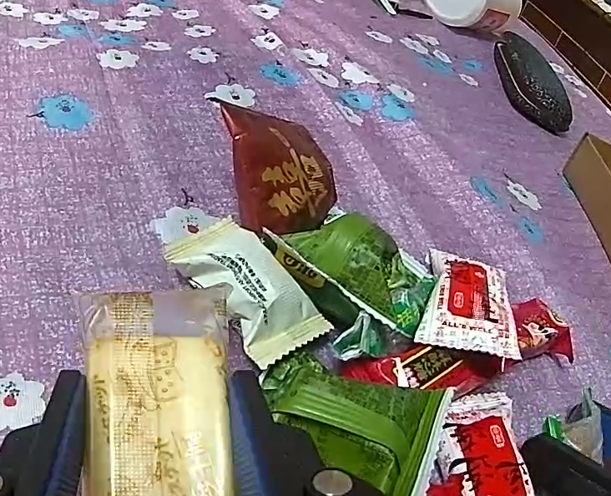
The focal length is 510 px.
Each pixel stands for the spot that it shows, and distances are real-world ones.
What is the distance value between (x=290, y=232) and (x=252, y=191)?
2.0 centimetres

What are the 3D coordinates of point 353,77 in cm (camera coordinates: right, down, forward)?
(3.4, -10.6, 31.2)

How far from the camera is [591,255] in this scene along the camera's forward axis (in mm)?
303

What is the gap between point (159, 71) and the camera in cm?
25.1

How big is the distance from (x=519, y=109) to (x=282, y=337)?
0.350m

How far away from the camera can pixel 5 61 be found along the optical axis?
0.218 metres

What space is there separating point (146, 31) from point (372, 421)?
25.7 centimetres

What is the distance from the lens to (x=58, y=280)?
153 mm

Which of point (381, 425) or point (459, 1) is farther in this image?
point (459, 1)

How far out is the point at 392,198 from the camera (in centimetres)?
24.7

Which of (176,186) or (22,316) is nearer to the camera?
(22,316)

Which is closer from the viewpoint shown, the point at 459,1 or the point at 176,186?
the point at 176,186

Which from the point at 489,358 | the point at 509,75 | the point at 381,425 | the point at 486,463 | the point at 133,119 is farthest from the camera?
the point at 509,75

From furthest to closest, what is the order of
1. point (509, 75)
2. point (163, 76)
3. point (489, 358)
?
1. point (509, 75)
2. point (163, 76)
3. point (489, 358)

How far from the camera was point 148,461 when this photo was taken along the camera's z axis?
0.100 metres

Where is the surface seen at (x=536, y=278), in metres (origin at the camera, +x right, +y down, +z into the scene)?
(0.123, 0.015, 0.252)

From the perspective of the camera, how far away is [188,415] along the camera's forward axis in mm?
109

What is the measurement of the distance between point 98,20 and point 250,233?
202 millimetres

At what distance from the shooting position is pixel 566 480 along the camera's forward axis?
15.2 centimetres

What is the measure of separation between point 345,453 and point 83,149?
0.157 meters

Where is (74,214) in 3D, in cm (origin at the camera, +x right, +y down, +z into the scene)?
(-8.3, -1.3, 17.3)

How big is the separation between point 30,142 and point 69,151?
18 millimetres

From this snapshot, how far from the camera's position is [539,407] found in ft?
0.655
